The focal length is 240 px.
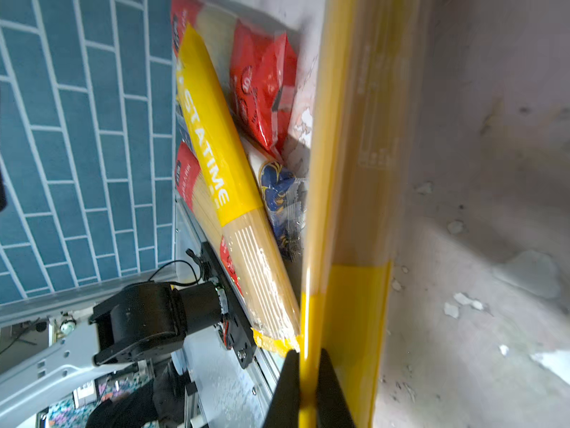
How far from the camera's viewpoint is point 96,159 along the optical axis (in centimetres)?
48.4

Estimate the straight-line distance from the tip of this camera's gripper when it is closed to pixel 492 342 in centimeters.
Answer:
9.2

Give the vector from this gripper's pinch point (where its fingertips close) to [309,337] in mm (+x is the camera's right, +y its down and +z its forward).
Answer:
(1, -16, -15)

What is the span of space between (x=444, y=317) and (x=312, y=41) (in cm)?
19.1

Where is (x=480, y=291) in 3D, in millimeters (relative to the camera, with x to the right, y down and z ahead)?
(93, 35, 106)

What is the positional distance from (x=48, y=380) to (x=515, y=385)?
39.4cm

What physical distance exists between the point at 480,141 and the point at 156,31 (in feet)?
1.660

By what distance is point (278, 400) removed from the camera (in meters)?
0.065

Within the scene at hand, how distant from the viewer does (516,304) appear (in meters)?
0.096

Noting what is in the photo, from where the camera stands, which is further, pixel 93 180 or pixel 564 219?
pixel 93 180

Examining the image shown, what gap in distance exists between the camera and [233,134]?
0.693 feet

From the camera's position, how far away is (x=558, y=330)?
8.5 centimetres

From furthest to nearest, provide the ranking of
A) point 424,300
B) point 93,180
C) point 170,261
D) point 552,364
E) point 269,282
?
point 170,261 → point 93,180 → point 269,282 → point 424,300 → point 552,364

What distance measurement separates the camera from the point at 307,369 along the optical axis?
75 mm

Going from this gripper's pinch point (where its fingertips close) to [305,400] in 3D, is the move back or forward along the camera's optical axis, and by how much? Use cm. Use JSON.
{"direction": "back", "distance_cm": 2.5}

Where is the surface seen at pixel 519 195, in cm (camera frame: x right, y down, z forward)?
(9.7, -0.7, 9.2)

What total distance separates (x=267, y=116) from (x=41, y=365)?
33.8 centimetres

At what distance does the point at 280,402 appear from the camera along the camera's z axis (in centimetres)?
6.4

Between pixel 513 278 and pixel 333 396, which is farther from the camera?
pixel 513 278

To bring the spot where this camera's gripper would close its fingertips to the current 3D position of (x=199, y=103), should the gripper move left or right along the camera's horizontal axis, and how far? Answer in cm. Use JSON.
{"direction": "left", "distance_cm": 7.8}

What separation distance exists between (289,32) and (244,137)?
0.087m

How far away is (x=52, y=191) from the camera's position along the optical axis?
18.80 inches

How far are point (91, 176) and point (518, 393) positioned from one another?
0.633 m

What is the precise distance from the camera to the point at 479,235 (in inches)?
4.13

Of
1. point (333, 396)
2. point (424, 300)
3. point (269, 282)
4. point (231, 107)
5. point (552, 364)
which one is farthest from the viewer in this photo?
point (231, 107)

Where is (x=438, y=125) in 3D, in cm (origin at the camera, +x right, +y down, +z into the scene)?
(7.6, -4.1, 11.5)

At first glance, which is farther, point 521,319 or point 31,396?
point 31,396
